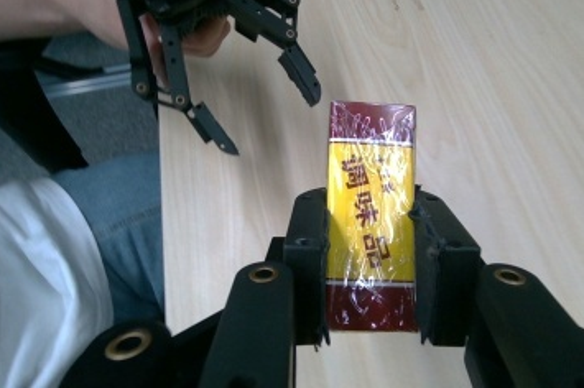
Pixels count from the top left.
Query: How wide is the plastic-wrapped box, so I know how far to open the claw? In inches, please. Use a full sentence.
Result: From the image, the width of the plastic-wrapped box is estimated at 0.8 inches.
Query: What's the z-distance of the plastic-wrapped box from the camera? In inches, please. Use a full sentence.
Result: The plastic-wrapped box has a depth from the camera of 3.6 inches.
Query: Please, the length of the plastic-wrapped box? In inches, please. Use a full sentence.
Result: From one end to the other, the plastic-wrapped box is roughly 2.5 inches.
